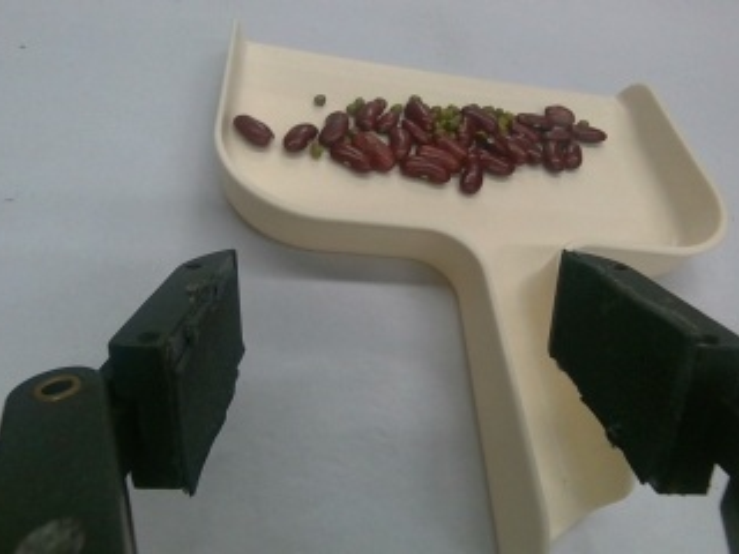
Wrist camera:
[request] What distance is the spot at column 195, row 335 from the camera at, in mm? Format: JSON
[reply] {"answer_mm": 71}
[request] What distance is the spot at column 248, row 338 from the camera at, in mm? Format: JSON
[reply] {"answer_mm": 133}
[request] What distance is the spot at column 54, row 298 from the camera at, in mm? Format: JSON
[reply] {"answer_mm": 126}
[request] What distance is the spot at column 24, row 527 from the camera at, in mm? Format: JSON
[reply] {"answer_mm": 43}
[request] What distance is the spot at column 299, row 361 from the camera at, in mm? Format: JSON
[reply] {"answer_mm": 132}
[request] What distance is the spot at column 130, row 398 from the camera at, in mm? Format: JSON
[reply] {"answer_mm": 65}
